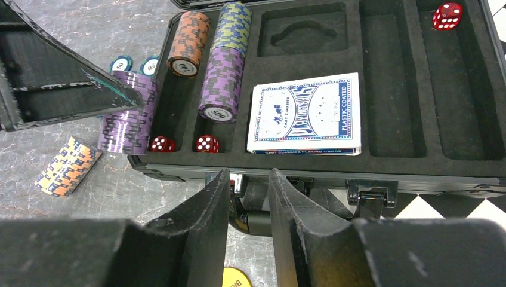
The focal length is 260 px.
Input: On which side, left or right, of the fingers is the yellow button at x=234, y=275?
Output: Left
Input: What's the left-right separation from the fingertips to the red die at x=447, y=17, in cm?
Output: Right 18.8 centimetres
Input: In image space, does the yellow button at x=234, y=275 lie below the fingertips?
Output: Yes
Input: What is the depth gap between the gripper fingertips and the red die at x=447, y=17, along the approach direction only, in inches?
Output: Roughly 6.6 inches
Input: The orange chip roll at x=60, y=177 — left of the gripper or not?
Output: Yes
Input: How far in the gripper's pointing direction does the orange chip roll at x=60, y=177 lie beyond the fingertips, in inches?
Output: Roughly 3.1 inches
